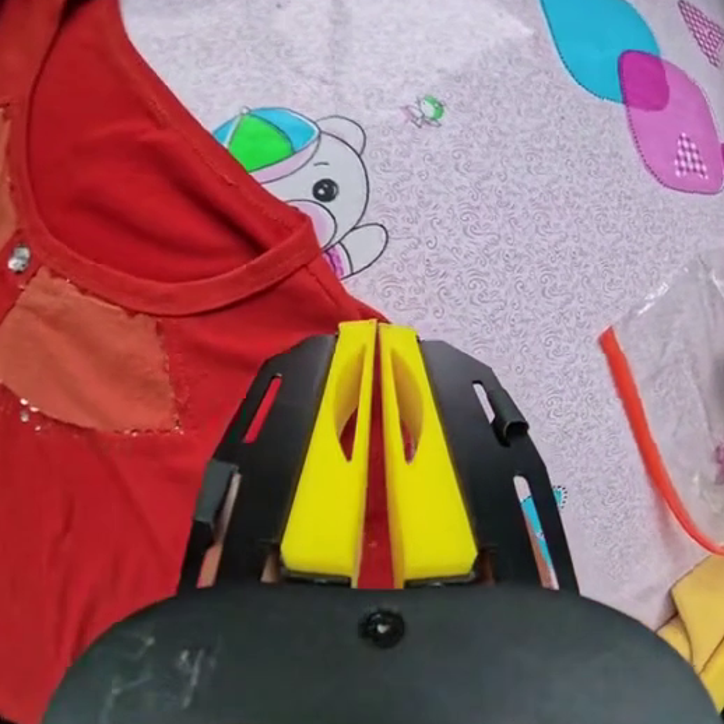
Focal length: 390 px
Q: Let me know the depth of the spot at pixel <41, 288>. Report lengths in millimetres. No need to be exact. Number only.
A: 178
Q: camera to the spot at pixel <577, 74> distance pls
Report lengths in millimetres. No need to be exact. Number only.
A: 202
Q: Depth check: which is nearer the camera, the spot at pixel <238, 301> or the spot at pixel <551, 338>?
A: spot at pixel <238, 301>
